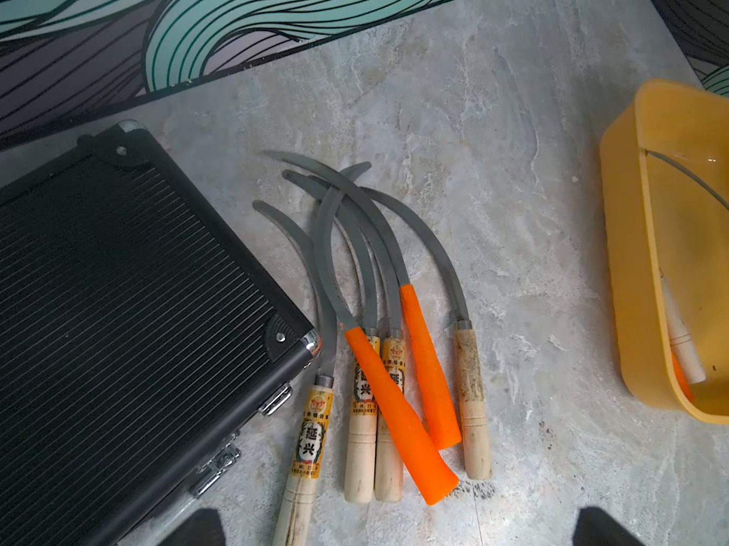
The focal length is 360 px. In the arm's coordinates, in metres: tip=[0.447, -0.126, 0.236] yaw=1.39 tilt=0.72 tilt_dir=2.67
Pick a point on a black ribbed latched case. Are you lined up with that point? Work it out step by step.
Black ribbed latched case: pixel (92, 318)
Spot straight below the gripper: (333, 436)
Offset right in the image ~ -0.157 m
Offset up in the image ~ 0.077 m
Image right, in the arm's axes = (cos(yaw), sin(yaw)) = (cos(1.39), sin(1.39)) = (0.180, 0.984)
Image up, in the arm's axes = (-sin(yaw), cos(yaw)) = (-0.984, 0.180)
Move = offset right * image right + offset up * image up = -0.157 * (0.180, 0.984) + 0.077 * (-0.984, 0.180) = (-0.104, -0.141) m
Goal = tip + move = (0.447, -0.126) + (-0.104, -0.141) = (0.343, -0.267) m
Distance to move = sqrt((-0.104)**2 + (-0.141)**2) = 0.175 m
Lined up (within 0.02 m)? 0.175 >= 0.02, so no
